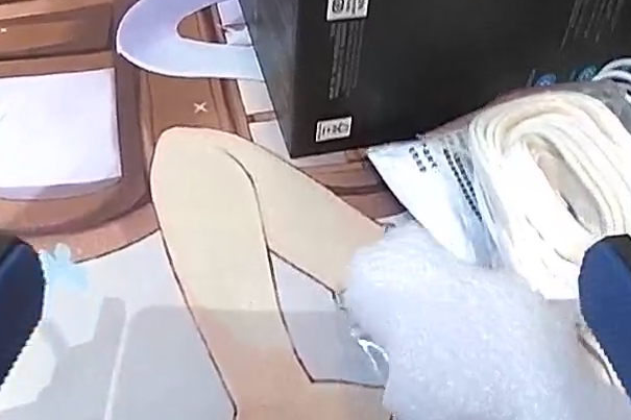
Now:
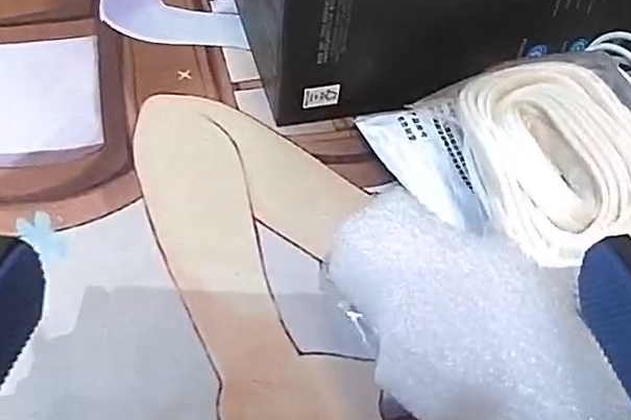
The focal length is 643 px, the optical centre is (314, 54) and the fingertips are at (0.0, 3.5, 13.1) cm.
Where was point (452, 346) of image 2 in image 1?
[454, 375]
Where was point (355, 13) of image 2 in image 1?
[365, 48]
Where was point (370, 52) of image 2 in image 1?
[381, 86]
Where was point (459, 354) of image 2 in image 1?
[460, 384]
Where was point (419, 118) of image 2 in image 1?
[430, 149]
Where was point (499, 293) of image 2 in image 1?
[504, 326]
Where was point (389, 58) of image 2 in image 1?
[399, 91]
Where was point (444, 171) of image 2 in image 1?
[455, 202]
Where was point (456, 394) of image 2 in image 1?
out of view
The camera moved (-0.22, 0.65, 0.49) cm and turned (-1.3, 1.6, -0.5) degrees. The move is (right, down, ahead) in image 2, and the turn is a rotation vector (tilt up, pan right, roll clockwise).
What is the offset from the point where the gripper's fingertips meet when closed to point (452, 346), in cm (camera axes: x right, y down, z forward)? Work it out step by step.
Match in image 1: (454, 375)
Lens distortion: too large to triangulate
Depth by eye: about 12.6 cm
Right of the camera: about 3.0 cm
Down from the camera: about 6.3 cm
Offset = (right, down, depth) - fingertips = (3.0, 6.3, 12.6) - (0.0, 3.5, 13.1) = (3.0, 2.8, -0.5) cm
Between the fingers? no
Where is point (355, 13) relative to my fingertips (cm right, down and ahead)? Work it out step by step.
Match in image 1: (365, 48)
Lens distortion: small
Corrected for the turn = (365, 48) rotated by (1.3, -1.6, 0.5) degrees = (347, 34)
Shift in y = 34 - 13 = 21 px
Pixels from centre = 34 - 54 = -20 px
Depth = (focal length * move down - pixels from centre * move ahead) / shift = (643 * 0.65 - (-20) * 0.49) / 21 = (417.95 - (-9.8)) / 21 = 427.75 / 21 = 20.4 cm
Right of the camera = (x - centre x) * depth / focal length = (355 - 314) * 20.4 / 643 = 1.3 cm
Down from the camera = (y - centre y) * depth / focal length = (13 - 54) * 20.4 / 643 = -1.3 cm
Offset = (right, down, depth) - fingertips = (1.3, -1.3, 20.4) - (0.0, 3.5, 13.1) = (1.3, -4.8, 7.3) cm
Between the fingers? no
